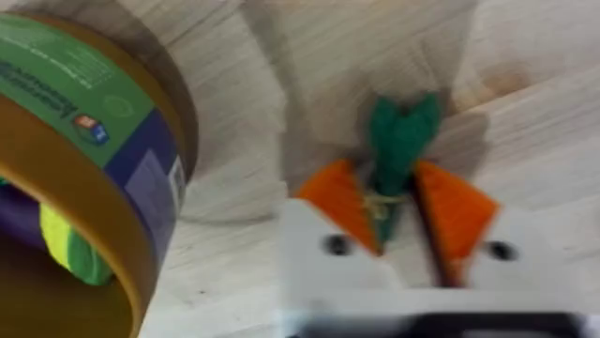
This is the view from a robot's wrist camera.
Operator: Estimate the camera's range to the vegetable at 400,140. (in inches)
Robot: Approximately 7.3 inches.
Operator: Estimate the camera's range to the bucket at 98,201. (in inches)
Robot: Approximately 4.1 inches.
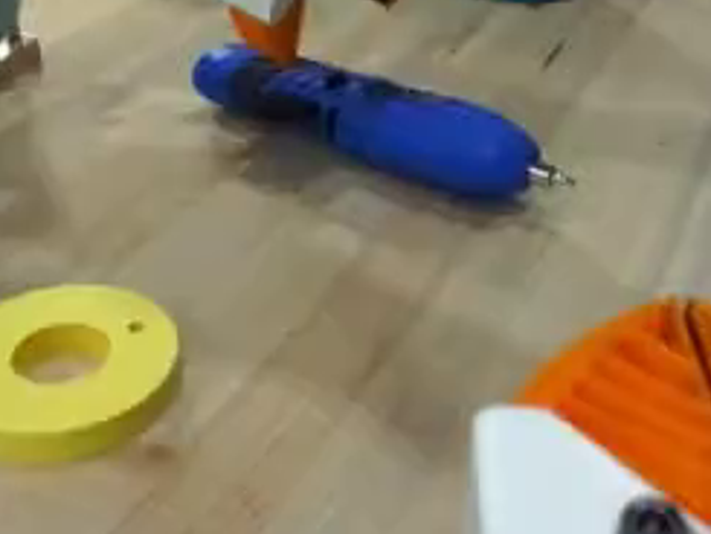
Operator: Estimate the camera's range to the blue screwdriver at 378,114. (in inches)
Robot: Approximately 20.9 inches.
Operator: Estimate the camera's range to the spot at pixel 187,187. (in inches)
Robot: Approximately 21.4 inches.
